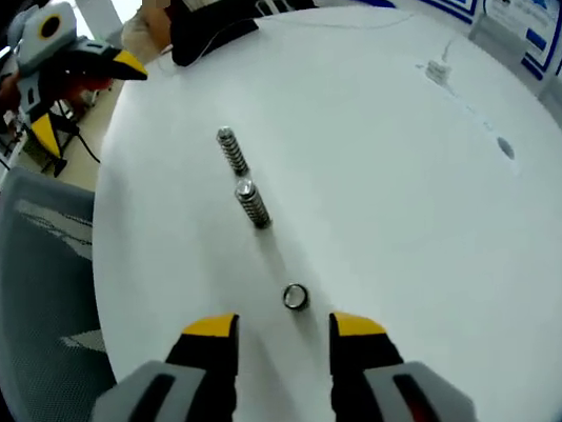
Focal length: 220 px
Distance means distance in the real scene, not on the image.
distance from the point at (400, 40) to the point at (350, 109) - 34.6 centimetres
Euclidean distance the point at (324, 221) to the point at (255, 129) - 13.7 centimetres
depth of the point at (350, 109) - 24.1 centimetres
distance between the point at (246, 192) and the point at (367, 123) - 17.5 centimetres
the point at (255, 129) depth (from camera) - 24.5 centimetres
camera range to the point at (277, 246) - 18.2 centimetres
